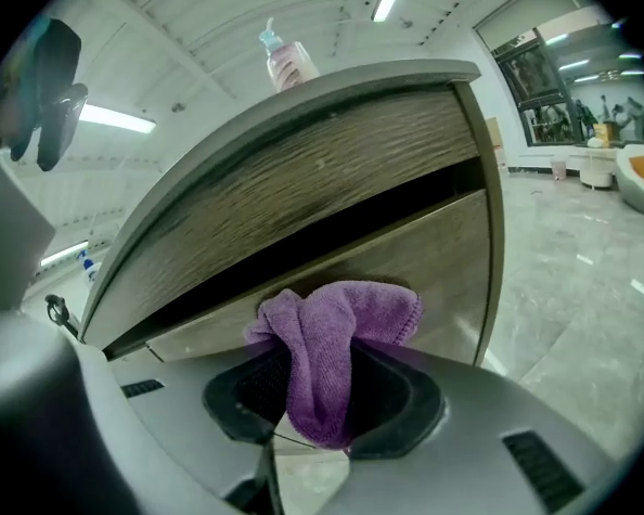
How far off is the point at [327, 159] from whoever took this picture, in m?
Roughly 0.087 meters from the viewpoint.
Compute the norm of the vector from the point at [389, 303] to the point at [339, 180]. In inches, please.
Estimated: 3.4 inches.
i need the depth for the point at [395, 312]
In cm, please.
Approximately 10.5 centimeters.
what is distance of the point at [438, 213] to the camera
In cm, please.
It's roughly 9.5 centimeters from the lens.
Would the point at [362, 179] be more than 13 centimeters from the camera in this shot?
No
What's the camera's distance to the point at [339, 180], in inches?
The point at [339, 180] sits about 3.6 inches away.
